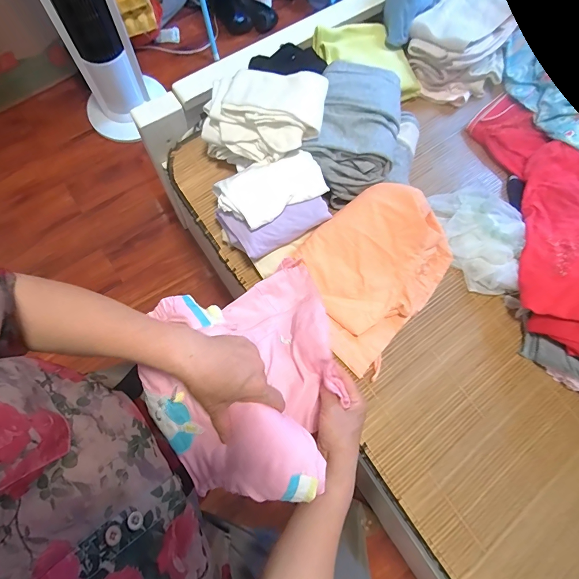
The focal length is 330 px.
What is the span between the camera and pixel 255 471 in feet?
1.221

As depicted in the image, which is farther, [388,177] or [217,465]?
[388,177]

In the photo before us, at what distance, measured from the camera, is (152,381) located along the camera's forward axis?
16.16 inches

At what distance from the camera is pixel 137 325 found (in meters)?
0.325

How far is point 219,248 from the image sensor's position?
2.179 ft

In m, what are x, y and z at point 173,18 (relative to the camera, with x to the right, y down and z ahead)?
(-0.469, -1.075, 1.293)

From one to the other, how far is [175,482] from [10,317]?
0.705ft

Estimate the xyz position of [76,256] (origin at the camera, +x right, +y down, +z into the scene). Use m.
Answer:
(-0.707, -0.109, 1.045)

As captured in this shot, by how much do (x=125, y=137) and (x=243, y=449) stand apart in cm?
118.2

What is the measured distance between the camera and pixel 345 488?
386mm

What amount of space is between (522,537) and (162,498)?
2.042 ft

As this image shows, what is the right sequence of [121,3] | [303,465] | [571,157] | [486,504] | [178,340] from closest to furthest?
[178,340]
[303,465]
[486,504]
[571,157]
[121,3]

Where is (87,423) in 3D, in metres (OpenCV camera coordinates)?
(-0.171, 0.113, 0.267)

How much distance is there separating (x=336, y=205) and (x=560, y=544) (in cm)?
70.4

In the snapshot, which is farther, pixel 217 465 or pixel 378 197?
pixel 378 197

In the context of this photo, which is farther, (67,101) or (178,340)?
(67,101)

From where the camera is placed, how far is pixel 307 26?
744mm

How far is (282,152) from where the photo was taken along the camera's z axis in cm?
59.6

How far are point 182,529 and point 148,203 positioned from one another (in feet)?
3.424

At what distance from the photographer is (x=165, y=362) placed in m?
0.321

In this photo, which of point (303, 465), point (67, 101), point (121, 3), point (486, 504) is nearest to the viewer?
point (303, 465)

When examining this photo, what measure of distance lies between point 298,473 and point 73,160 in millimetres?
1251

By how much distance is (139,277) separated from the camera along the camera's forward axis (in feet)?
3.403
